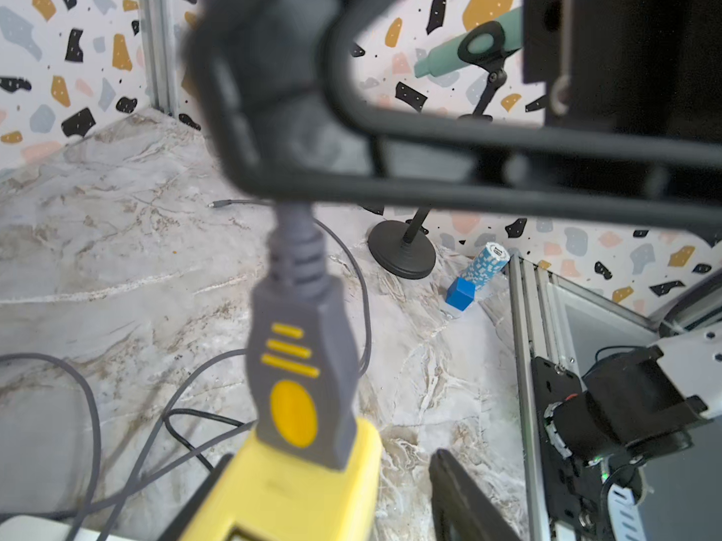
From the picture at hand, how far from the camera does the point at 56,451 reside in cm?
25.1

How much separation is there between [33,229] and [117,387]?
22.6 centimetres

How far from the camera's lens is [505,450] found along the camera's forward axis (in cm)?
39.8

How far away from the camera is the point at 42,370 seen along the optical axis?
0.282 metres

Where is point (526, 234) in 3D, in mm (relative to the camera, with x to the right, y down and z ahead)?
(296, -59, 639)

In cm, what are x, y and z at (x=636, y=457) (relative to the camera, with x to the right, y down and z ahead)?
(27.8, 17.8, 36.2)

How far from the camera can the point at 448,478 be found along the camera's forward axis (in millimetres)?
80

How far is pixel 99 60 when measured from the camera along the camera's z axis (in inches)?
18.97

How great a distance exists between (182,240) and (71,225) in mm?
126

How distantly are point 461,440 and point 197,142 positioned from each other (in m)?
0.585

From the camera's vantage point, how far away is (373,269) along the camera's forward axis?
0.513 m

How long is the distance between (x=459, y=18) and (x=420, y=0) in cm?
5.9

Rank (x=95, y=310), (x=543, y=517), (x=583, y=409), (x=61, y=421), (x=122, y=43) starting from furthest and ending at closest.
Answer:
(x=122, y=43), (x=583, y=409), (x=543, y=517), (x=95, y=310), (x=61, y=421)

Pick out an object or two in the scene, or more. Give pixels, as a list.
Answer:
- yellow charger [291, 507]
- inserted USB plug [301, 382]

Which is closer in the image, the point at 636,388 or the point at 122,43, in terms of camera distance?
the point at 636,388

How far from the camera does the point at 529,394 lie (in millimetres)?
452

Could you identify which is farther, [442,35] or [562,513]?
[442,35]

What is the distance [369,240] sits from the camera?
538 mm
